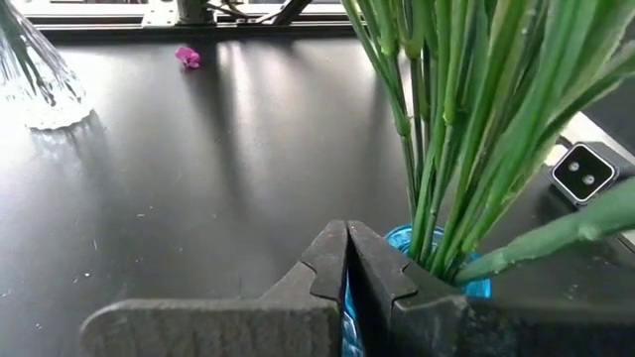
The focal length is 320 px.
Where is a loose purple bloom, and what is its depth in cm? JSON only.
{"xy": [187, 58], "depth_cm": 44.9}
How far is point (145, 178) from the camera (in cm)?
30.0
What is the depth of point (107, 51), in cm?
48.1
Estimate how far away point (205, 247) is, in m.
0.253
